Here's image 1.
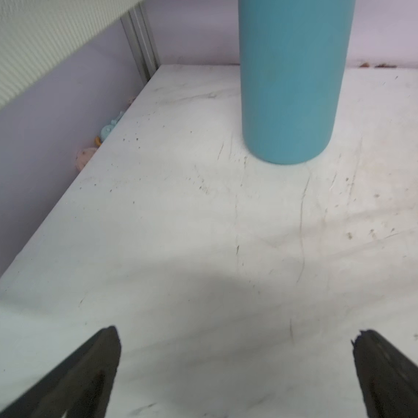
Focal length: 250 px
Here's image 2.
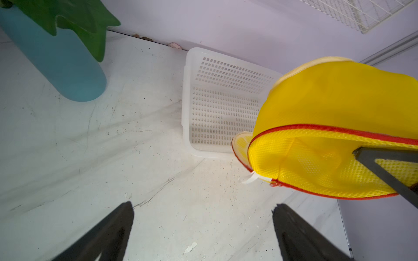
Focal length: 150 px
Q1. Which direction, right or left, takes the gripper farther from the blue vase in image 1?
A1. left

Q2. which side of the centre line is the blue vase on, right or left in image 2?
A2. left

